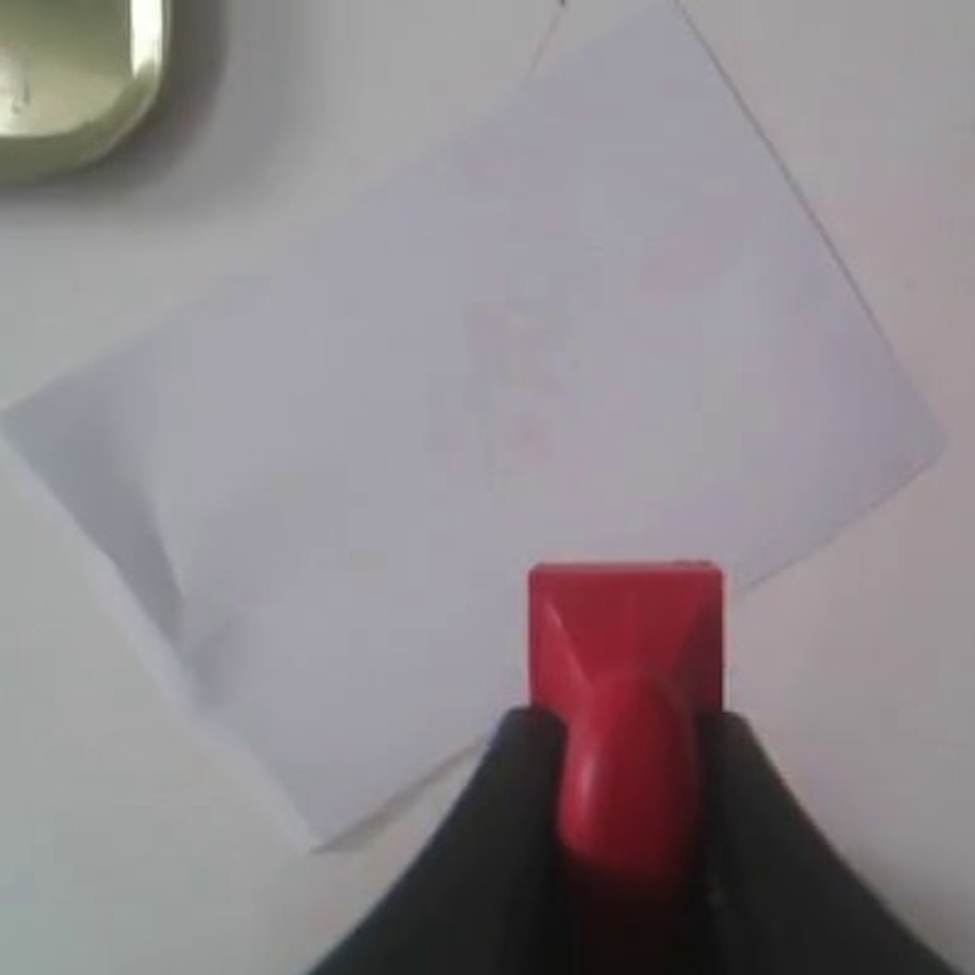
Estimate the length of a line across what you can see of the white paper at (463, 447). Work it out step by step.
True span ≈ 15.5 cm
Opposite edges: (150, 644), (813, 228)
Span in the image = √((813 - 150)² + (644 - 228)²) = 783 px
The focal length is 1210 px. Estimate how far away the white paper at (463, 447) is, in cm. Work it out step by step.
Distance = focal length × true span / span in the image = 1210 × 15.5 / 783 = 24.0 cm
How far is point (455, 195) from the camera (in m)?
0.241
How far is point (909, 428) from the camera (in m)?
0.248
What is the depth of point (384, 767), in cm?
24.1
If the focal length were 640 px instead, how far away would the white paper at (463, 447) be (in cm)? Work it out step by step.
Distance = focal length × true span / span in the image = 640 × 15.5 / 783 = 12.7 cm
